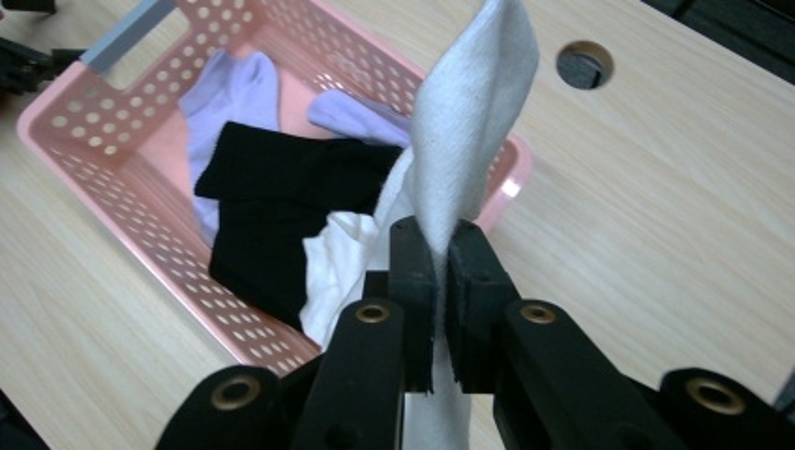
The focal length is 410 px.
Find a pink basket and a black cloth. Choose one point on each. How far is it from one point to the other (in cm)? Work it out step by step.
Pink basket: at (105, 134), depth ≈ 32.5 cm
Black cloth: at (280, 179), depth ≈ 31.1 cm
Difference across the image ≈ 15.0 cm
Depth difference = 32.5 - 31.1 = 1.4 cm
Distance = √(difference across the image² + depth difference²) = √(15.0² + 1.4²) = 15.1 cm
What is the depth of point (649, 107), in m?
0.338
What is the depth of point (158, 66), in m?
0.326
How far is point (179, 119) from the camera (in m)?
0.363
